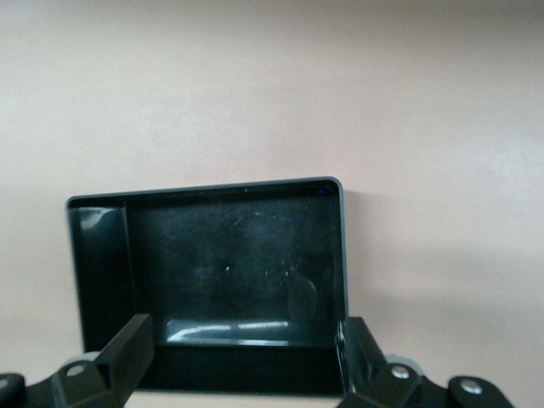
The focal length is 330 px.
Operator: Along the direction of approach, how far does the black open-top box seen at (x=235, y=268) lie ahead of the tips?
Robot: 11.2 in
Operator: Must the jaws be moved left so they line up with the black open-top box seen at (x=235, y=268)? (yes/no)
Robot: yes
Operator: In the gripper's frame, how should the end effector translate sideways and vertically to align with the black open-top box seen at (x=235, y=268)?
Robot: left by 1.6 in, down by 2.3 in
